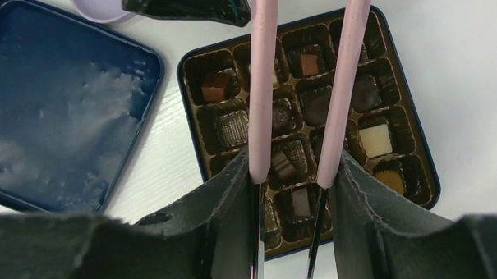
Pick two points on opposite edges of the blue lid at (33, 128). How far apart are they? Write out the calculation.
Real span: about 19.3 cm
Edge pixels: (2, 204), (79, 17)
Span in pixels = sqrt((79 - 2)^2 + (204 - 17)^2) = 202 px
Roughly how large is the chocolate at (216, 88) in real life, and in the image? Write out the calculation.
Real span: about 2.6 cm
Edge pixels: (216, 73), (216, 102)
Span in pixels = 102 - 73 = 29 px
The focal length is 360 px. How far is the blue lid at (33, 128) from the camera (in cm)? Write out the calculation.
Depth = focal length * real span / span in pixels = 360 * 19.3 / 202 = 34.4 cm
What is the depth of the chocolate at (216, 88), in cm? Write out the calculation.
Depth = focal length * real span / span in pixels = 360 * 2.6 / 29 = 32.3 cm
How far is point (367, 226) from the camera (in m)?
0.069
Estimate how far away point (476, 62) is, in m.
0.359
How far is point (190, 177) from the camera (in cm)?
34.1
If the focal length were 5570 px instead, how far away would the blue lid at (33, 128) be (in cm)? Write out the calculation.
Depth = focal length * real span / span in pixels = 5570 * 19.3 / 202 = 532.2 cm
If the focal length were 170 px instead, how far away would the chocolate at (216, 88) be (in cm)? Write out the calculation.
Depth = focal length * real span / span in pixels = 170 * 2.6 / 29 = 15.2 cm
